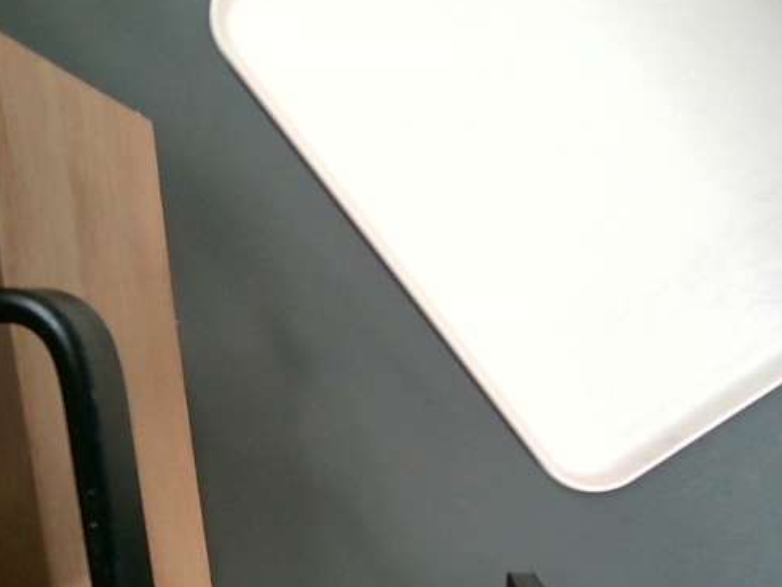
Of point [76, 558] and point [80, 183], point [80, 183] is lower.
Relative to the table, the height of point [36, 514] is 25.1 cm.
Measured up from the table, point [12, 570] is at 26.3 cm.
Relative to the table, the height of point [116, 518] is 28.0 cm.
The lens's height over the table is 37.8 cm.
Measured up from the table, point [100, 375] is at 27.4 cm.
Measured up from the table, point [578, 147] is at 0.0 cm.
